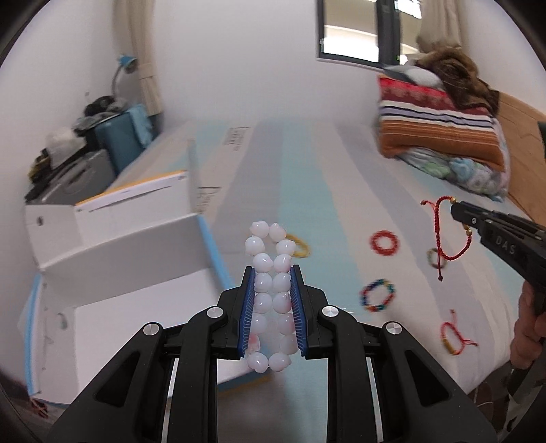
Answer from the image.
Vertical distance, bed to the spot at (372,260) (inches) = 0
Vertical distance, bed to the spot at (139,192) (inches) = 3
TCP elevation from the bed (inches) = 7
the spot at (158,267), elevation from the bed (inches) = 2
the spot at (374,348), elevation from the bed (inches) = 9
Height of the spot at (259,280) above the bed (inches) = 8
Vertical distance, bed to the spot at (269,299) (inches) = 8
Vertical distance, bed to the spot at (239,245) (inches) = 0
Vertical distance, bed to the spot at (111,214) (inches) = 2
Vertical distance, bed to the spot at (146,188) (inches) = 3
